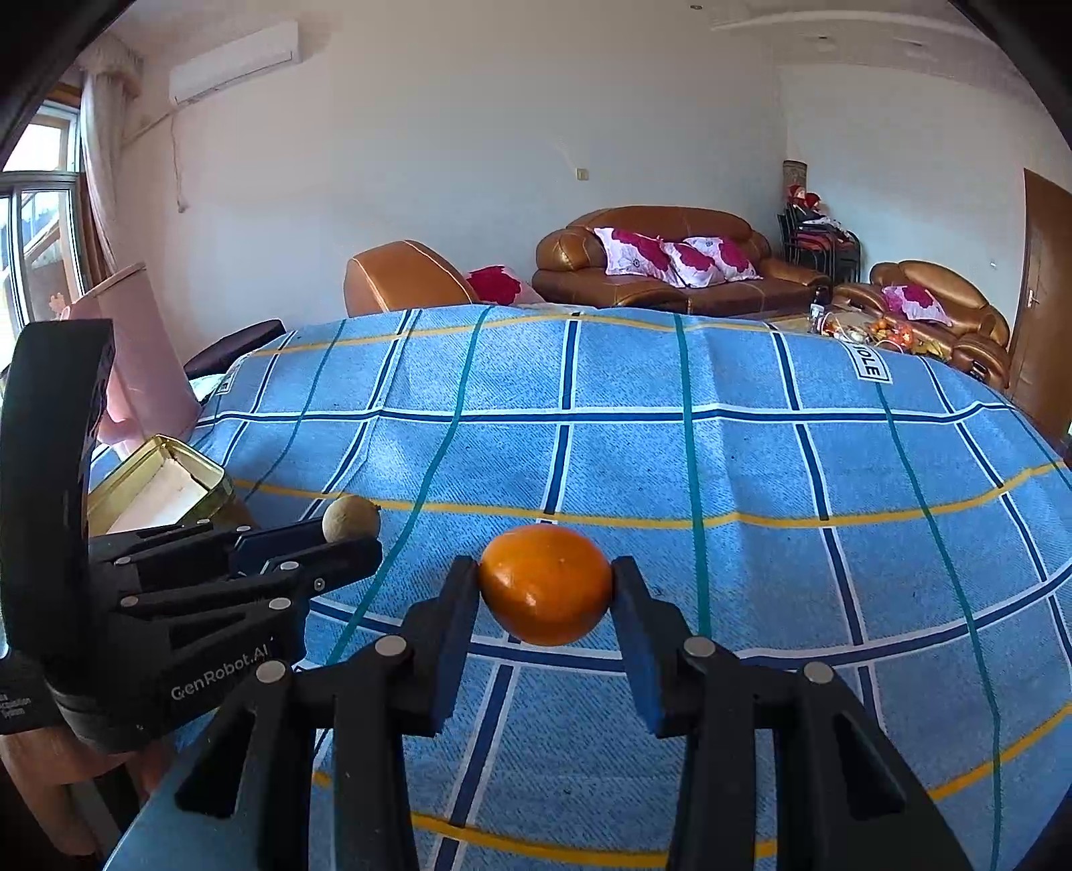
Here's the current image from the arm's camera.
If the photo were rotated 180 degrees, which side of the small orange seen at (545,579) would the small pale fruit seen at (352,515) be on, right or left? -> right
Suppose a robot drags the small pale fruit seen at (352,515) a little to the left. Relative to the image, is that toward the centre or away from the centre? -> away from the centre
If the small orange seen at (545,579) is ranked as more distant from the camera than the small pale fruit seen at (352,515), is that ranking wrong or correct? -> wrong
